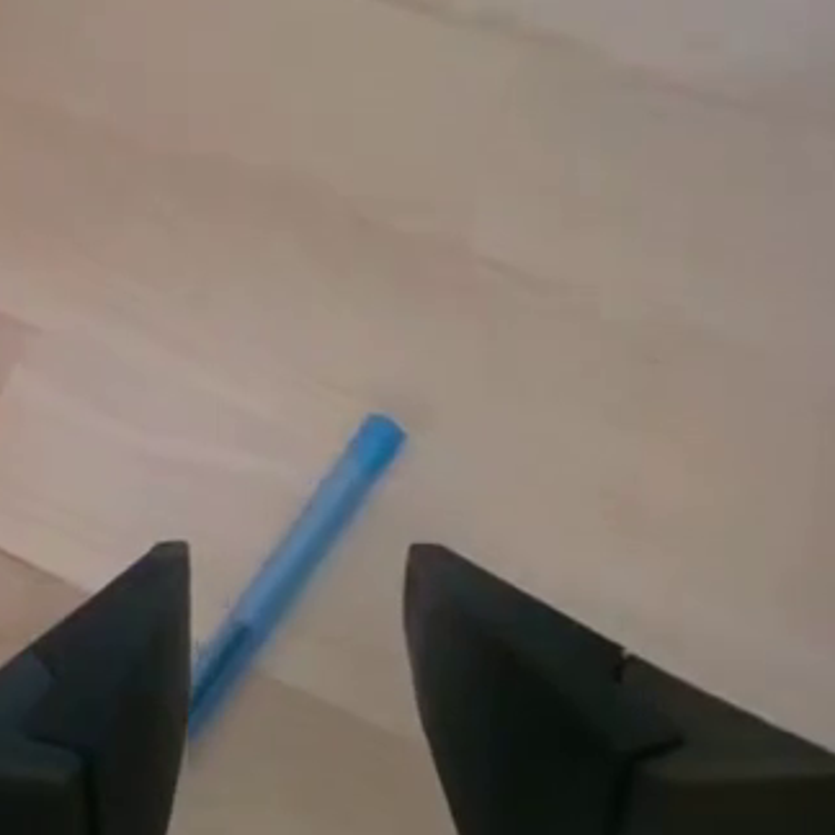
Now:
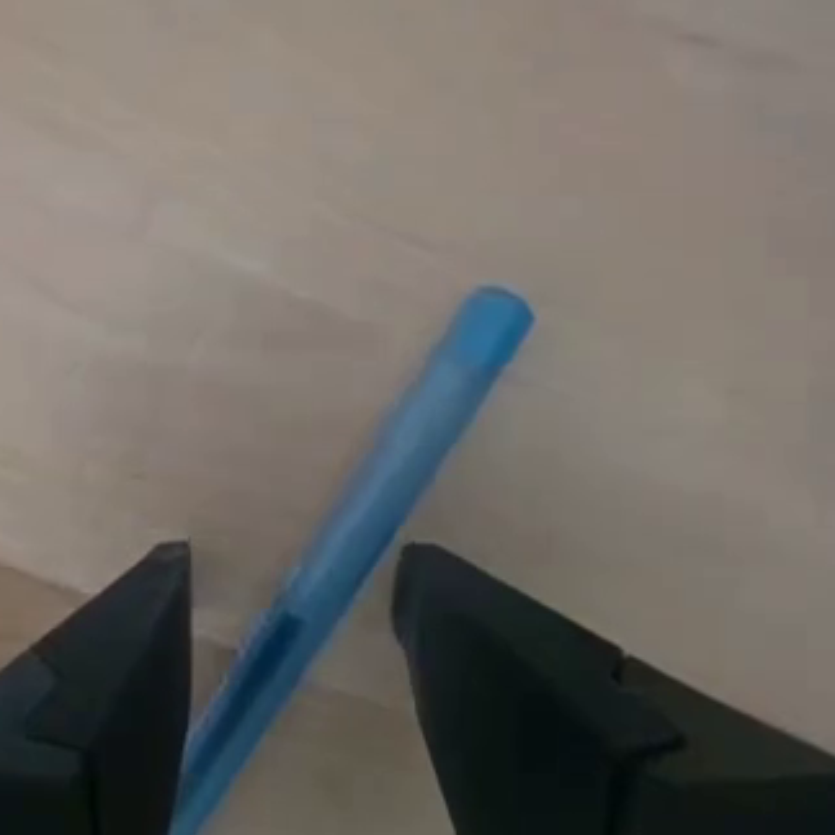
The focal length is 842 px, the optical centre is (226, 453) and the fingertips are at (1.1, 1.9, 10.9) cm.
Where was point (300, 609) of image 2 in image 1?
[250, 621]
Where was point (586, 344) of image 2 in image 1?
[442, 454]
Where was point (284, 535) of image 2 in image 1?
[244, 569]
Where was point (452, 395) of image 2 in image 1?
[354, 479]
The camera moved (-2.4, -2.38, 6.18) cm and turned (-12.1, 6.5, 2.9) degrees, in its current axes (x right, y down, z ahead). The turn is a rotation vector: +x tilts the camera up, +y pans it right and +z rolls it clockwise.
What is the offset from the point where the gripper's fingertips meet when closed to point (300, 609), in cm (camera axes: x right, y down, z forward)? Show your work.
Same point in image 1: (250, 621)
Lens distortion: small
Corrected for the turn = (250, 621) rotated by (12.1, -6.5, -2.9) degrees = (158, 442)
Parallax in y = 442 − 609 = -167 px
Pixels from centre = 442 − 453 = -11 px
Depth = (focal length × move down − pixels from centre × move ahead) / parallax = (842 × (-2.38) − (-11) × 6.18) / (-167) = (-2003.96 − (-67.98)) / (-167) = -1935.98 / (-167) = 11.6 cm
Right of the camera = (x − centre x) × depth / focal length = (300 − 226) × 11.6 / 842 = 1.0 cm
Down from the camera = (y − centre y) × depth / focal length = (609 − 453) × 11.6 / 842 = 2.1 cm
Offset = (right, down, depth) − fingertips = (1.0, 2.1, 11.6) − (1.1, 1.9, 10.9) = (-0.1, 0.2, 0.7) cm
Between the fingers? maybe
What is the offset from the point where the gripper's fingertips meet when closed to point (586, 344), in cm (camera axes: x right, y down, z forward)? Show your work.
Same point in image 1: (442, 454)
Lens distortion: small
Corrected for the turn = (442, 454) rotated by (12.1, -6.5, -2.9) degrees = (341, 267)
Parallax in x = 341 − 586 = -245 px
Pixels from centre = 341 − 226 = 115 px
Depth = (focal length × move right − pixels from centre × move ahead) / parallax = (842 × (-2.4) − 115 × 6.18) / (-245) = (-2020.8 − 710.7) / (-245) = -2731.5 / (-245) = 11.1 cm
Right of the camera = (x − centre x) × depth / focal length = (586 − 226) × 11.1 / 842 = 4.7 cm
Down from the camera = (y − centre y) × depth / focal length = (344 − 453) × 11.1 / 842 = -1.4 cm
Offset = (right, down, depth) − fingertips = (4.7, -1.4, 11.1) − (1.1, 1.9, 10.9) = (3.6, -3.3, 0.2) cm
Between the fingers? no
